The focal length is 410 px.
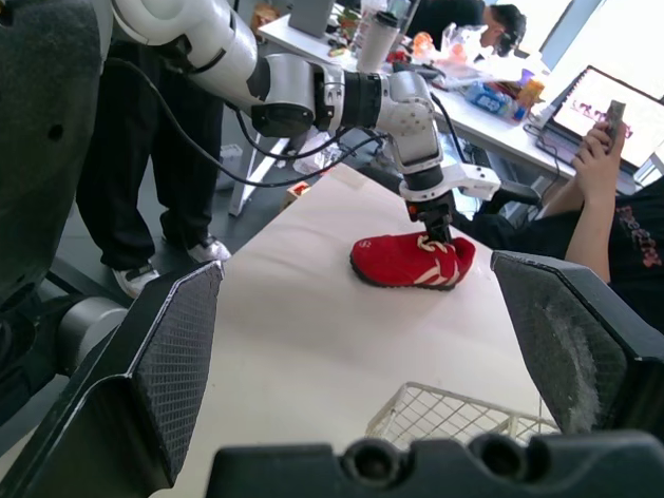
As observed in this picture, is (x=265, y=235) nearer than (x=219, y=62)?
No

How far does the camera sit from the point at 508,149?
1.08m

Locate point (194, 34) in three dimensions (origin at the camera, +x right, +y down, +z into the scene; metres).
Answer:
(-0.102, -0.159, 0.303)

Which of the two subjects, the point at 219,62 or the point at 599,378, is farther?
the point at 219,62

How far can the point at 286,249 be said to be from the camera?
1.668 ft

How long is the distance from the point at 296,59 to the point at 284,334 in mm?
266

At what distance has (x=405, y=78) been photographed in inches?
16.59

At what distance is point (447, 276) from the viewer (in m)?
0.51

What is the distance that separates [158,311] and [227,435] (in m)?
0.29

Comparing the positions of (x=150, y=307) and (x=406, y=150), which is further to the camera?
(x=406, y=150)

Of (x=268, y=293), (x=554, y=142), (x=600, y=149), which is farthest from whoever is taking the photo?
(x=554, y=142)

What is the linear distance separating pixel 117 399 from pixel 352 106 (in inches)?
15.41

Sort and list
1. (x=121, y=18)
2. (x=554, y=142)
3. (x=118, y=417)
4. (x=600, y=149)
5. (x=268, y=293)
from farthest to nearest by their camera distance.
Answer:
(x=554, y=142), (x=600, y=149), (x=268, y=293), (x=121, y=18), (x=118, y=417)

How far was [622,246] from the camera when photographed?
856mm

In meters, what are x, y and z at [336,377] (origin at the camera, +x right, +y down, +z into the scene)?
(0.004, 0.124, 0.399)

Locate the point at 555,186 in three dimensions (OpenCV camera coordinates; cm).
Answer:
(59.6, -16.8, 109.4)

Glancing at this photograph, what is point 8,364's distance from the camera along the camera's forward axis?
34.4cm

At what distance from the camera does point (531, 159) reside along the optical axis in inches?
42.53

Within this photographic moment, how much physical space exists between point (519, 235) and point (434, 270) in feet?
1.72

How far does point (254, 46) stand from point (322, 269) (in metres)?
0.25

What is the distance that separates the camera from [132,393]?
6.0 centimetres

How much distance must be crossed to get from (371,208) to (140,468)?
1.913ft

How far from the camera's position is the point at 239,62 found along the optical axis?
1.131 ft
